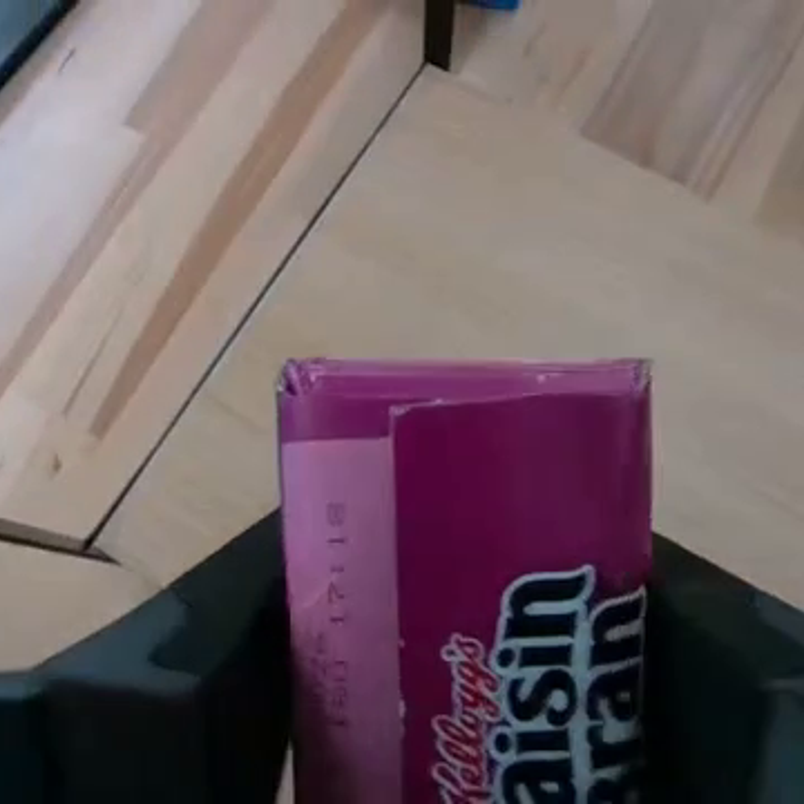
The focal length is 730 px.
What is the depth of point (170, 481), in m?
0.219
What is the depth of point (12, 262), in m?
0.289
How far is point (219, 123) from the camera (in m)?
0.305
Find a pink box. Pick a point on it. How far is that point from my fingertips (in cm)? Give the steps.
Where the fingertips would meet: pixel (451, 535), depth ≈ 11.0 cm
Pink box: pixel (465, 470), depth ≈ 6.9 cm
Ahead = object depth - fingertip depth = 6.9 - 11.0 = -4.1 cm
Right of the fingertips ≈ -0.2 cm
Down from the fingertips ≈ -1.3 cm
Total distance = √(ahead² + right² + down²) = √((-4.1)² + (-0.2)² + (-1.3)²) = 4.3 cm
